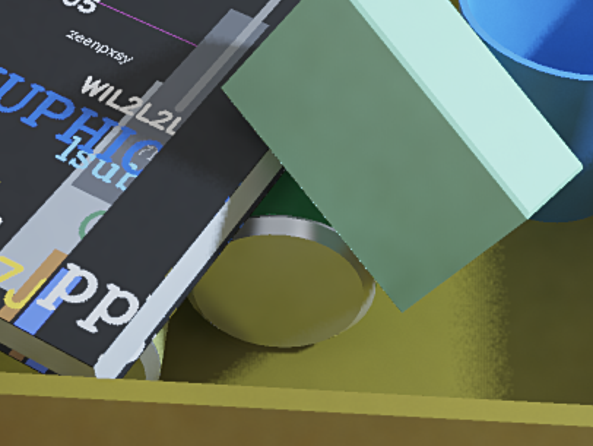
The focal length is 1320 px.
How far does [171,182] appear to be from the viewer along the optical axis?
402 mm

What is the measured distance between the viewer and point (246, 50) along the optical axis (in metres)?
0.436

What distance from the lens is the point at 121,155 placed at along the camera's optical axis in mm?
408

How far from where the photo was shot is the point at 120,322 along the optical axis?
1.217 feet

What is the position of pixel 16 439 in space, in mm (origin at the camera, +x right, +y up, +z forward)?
(-68, -53, 327)

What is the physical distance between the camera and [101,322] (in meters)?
0.371

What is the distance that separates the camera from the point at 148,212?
395 mm

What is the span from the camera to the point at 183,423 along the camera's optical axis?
1.046 ft

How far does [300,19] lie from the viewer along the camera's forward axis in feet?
1.244

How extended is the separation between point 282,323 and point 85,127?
0.327 feet

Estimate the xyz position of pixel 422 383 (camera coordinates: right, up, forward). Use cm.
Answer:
(4.5, -5.7, 46.5)

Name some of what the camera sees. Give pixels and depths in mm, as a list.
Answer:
- cup [584, 31]: 535 mm
- book [63, 113]: 419 mm
- block [399, 123]: 374 mm
